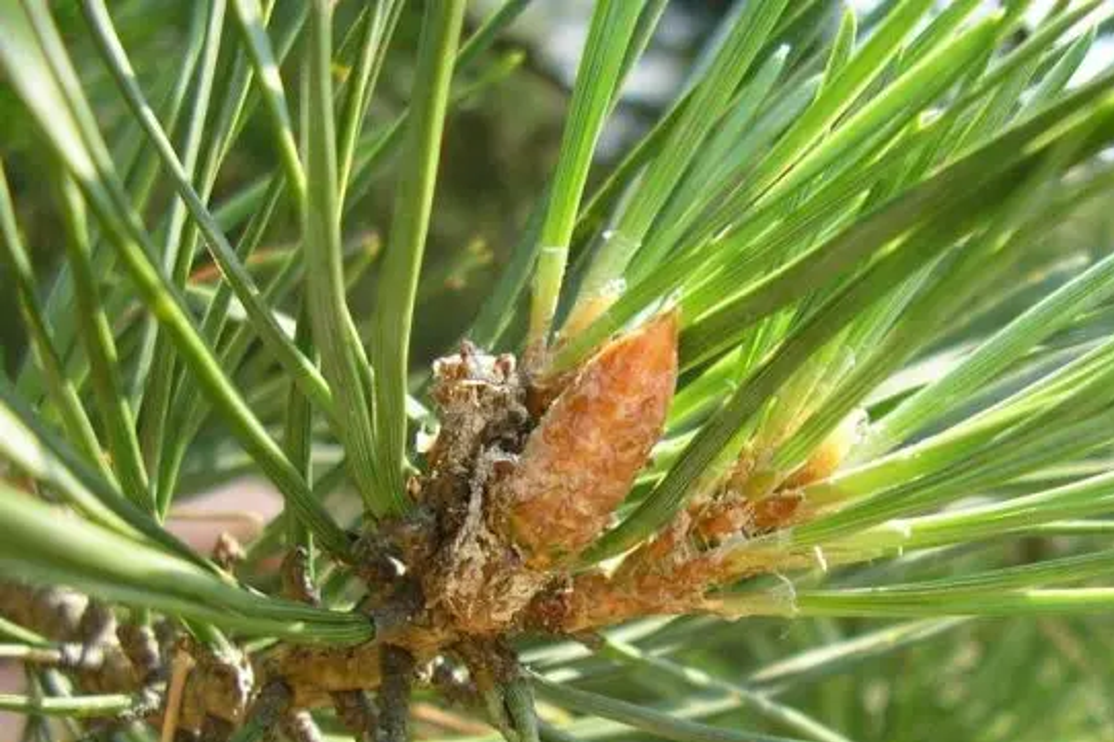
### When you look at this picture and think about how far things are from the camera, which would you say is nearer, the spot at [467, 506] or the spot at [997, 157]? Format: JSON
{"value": "spot at [997, 157]"}

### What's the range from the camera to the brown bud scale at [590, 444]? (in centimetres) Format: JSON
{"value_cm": 10.9}

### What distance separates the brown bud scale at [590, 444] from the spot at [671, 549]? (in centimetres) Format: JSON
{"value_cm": 1.0}

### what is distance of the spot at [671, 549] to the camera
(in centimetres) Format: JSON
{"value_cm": 11.6}

